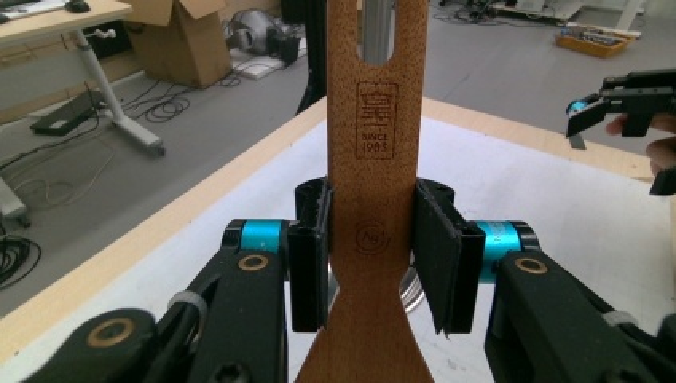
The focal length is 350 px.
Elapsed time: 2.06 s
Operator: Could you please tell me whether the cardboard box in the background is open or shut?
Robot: Open
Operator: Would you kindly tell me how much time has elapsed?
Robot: The elapsed time is 2.06 s.
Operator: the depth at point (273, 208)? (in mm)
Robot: roughly 464 millimetres
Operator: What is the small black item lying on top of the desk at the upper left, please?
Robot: A computer mouse
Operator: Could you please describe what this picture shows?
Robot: A black two-fingered gripper holds a brown wooden utensil above a white-topped table, with another gripper at the right and a room with cables and a box behind.
